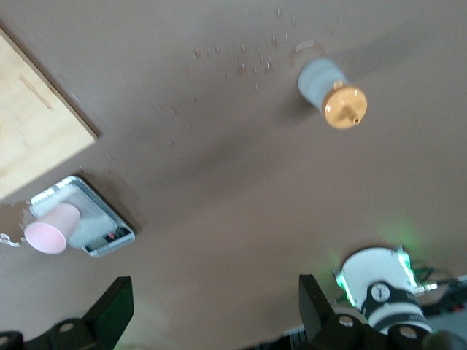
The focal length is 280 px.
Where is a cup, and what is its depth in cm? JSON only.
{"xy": [47, 233], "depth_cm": 53.4}
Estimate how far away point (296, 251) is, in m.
0.72
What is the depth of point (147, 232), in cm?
69.9
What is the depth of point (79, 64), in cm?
48.9
